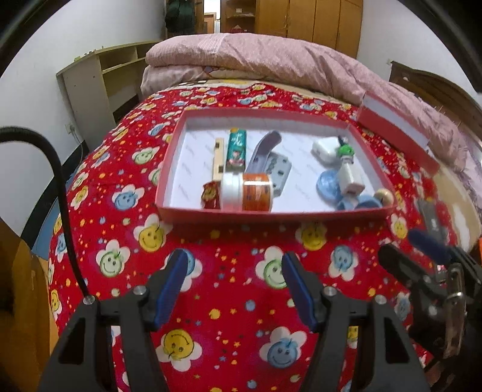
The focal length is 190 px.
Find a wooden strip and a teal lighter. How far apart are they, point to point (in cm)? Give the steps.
Wooden strip: at (218, 159), depth ≈ 20.9 cm
Teal lighter: at (236, 148), depth ≈ 22.2 cm
Difference across the image ≈ 2.8 cm
Depth difference = 22.2 − 20.9 = 1.3 cm
Distance = √(difference across the image² + depth difference²) = √(2.8² + 1.3²) = 3.1 cm
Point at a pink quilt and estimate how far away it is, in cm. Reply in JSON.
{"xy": [271, 59], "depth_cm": 52.1}
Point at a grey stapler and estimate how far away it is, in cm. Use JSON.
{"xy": [264, 152], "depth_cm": 21.4}
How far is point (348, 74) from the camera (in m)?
0.51
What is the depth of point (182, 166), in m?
0.22
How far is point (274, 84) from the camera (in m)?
0.56
